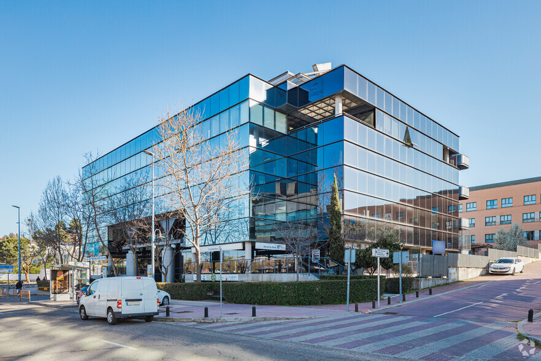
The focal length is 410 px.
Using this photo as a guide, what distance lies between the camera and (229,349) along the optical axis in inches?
406

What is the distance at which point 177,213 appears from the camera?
36969 millimetres

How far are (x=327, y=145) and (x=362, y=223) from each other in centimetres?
723

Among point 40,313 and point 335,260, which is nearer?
point 40,313

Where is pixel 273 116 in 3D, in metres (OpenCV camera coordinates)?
(0.30, -5.69, 36.97)

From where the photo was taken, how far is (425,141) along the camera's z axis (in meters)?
45.0

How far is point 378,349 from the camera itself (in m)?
10.3

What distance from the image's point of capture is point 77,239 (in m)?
47.2

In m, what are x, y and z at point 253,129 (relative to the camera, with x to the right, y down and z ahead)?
(-1.44, -4.31, 35.12)

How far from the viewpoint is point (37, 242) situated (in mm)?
46969

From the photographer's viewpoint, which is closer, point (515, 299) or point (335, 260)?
point (515, 299)

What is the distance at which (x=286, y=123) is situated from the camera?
38312mm

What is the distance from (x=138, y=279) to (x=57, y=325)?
133 inches

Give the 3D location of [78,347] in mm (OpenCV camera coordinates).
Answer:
(-4954, 4320, 10656)

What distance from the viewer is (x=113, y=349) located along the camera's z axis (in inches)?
409

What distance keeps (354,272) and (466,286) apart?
8.14 m

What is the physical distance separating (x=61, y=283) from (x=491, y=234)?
74276 millimetres

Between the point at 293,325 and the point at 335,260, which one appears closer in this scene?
the point at 293,325

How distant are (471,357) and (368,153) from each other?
28.4 meters

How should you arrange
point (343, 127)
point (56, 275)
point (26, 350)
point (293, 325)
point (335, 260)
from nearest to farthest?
1. point (26, 350)
2. point (293, 325)
3. point (335, 260)
4. point (343, 127)
5. point (56, 275)

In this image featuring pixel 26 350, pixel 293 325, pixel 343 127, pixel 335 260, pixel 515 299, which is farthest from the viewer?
pixel 343 127

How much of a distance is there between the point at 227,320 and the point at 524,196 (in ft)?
250

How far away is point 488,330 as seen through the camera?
1302cm
